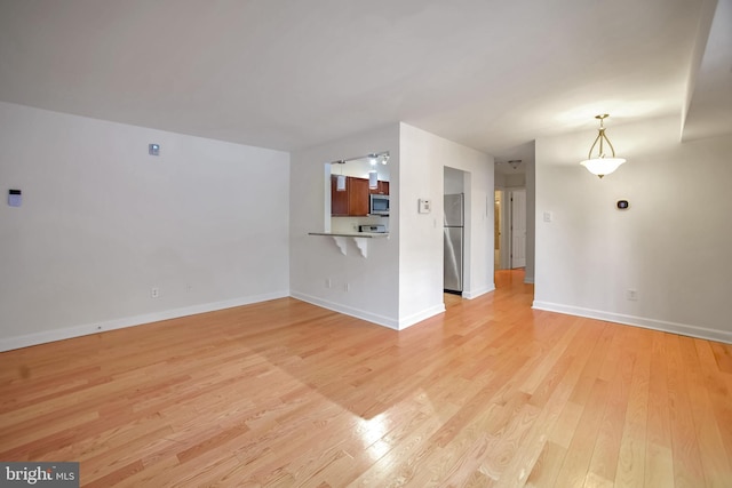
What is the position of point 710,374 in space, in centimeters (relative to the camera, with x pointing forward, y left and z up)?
(256, -282, -106)

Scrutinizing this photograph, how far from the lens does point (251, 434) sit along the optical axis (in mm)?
1877

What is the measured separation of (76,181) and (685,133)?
650cm

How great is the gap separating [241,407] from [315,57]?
2.51 meters

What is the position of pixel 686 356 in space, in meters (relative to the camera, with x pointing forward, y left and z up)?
(2.92, -2.99, -1.04)

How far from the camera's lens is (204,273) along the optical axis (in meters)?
4.50

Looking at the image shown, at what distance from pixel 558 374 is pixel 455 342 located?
3.15ft

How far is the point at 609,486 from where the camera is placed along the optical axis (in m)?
1.49

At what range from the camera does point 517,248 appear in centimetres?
840

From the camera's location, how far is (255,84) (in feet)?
8.78

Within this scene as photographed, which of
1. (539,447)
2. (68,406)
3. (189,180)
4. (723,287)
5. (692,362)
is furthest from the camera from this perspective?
(189,180)

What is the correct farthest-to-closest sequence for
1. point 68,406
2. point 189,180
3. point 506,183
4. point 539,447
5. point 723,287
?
point 506,183
point 189,180
point 723,287
point 68,406
point 539,447

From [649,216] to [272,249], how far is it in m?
5.14

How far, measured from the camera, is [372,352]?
3055 mm

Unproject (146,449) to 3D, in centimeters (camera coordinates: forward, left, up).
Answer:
(175, 123, -115)

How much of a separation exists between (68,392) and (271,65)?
2.91 m

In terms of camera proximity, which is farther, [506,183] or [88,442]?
[506,183]

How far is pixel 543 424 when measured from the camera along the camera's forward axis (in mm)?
1937

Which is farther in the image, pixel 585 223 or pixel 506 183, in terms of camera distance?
pixel 506 183

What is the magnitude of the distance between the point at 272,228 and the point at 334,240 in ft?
4.35

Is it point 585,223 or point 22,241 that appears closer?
point 22,241

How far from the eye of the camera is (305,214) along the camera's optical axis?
5070mm

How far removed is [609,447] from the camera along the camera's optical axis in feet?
5.71
